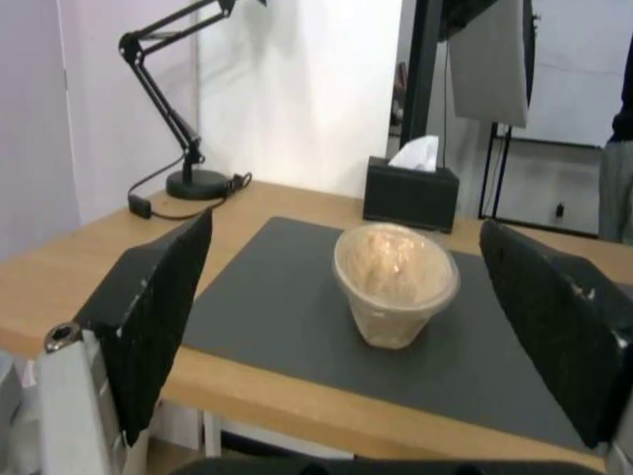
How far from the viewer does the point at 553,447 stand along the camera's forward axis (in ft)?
1.034

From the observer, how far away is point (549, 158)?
2846 millimetres

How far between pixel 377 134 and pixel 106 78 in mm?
760

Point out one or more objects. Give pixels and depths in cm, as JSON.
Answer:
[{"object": "bowl", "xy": [394, 281], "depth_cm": 48.4}]

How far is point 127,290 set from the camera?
8.4cm

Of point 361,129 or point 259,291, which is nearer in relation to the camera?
point 259,291

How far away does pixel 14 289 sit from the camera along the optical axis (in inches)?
17.14

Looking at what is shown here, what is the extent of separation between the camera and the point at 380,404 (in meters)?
0.338

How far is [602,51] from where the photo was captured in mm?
2496

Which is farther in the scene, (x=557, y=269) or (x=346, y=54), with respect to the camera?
(x=346, y=54)

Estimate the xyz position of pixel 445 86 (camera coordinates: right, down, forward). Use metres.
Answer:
(0.994, -0.873, 2.669)

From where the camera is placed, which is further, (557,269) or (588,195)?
(588,195)

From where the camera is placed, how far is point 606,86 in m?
2.546

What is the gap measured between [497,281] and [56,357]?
0.402 ft

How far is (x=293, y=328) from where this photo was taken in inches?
16.66

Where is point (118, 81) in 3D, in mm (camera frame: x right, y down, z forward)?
(-554, -327, 966)

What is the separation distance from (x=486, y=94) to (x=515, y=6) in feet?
1.272

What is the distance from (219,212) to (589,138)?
3.051 meters
